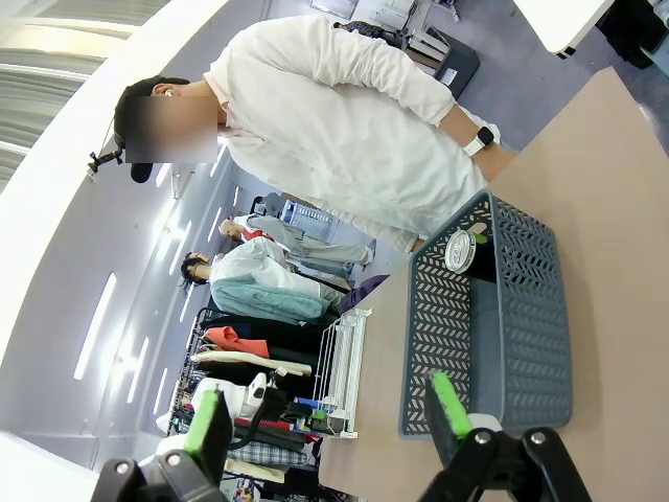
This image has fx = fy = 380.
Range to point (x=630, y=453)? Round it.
approximately 22cm

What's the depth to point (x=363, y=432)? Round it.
approximately 77cm

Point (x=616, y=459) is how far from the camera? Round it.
approximately 24cm

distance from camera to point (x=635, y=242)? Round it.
approximately 29cm

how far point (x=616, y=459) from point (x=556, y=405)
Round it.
approximately 9cm

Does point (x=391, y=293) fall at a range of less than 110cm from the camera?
yep

